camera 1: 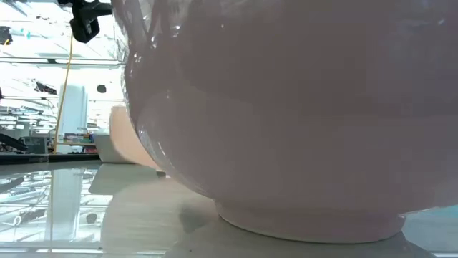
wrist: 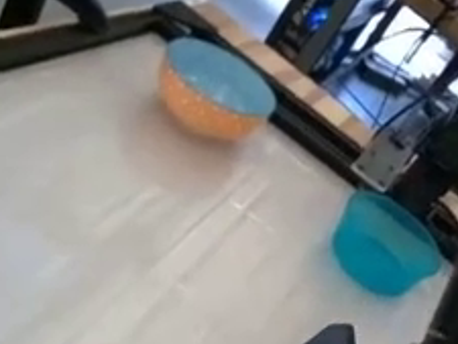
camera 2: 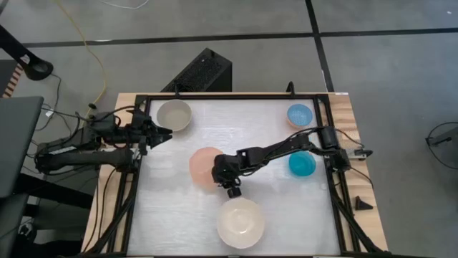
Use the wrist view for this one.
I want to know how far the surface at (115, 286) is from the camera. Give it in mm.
492 mm
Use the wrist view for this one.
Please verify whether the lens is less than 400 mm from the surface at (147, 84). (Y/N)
N
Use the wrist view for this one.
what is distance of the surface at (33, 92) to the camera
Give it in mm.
620 mm
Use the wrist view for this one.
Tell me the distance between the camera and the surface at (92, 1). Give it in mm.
709 mm
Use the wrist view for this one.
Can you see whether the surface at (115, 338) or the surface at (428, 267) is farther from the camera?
the surface at (428, 267)
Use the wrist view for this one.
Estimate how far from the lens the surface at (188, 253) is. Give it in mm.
557 mm
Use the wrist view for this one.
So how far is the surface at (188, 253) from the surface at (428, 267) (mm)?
237 mm
